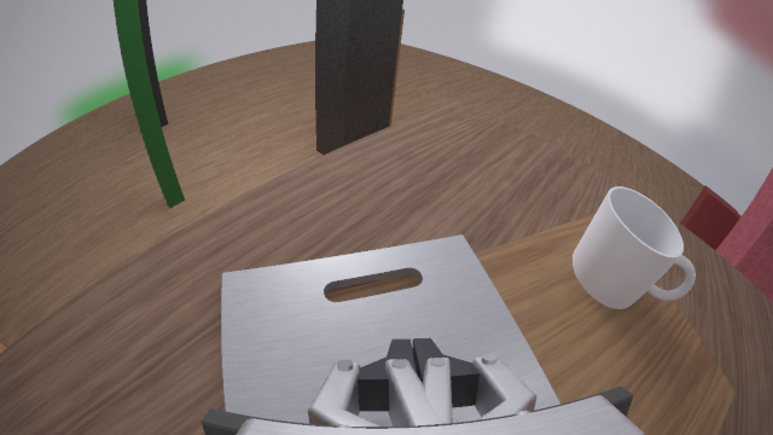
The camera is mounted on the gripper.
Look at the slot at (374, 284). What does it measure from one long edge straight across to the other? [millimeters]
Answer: Approximately 18 mm.
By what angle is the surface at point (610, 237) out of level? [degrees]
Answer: Approximately 89 degrees.
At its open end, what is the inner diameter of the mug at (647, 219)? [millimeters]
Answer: Approximately 84 mm.
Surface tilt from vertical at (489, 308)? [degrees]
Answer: Approximately 90 degrees.
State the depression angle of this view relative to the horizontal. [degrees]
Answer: Approximately 42 degrees.
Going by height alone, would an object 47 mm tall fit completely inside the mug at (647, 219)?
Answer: Yes.
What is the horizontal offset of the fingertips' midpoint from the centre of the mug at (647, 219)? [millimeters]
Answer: Approximately 242 mm.
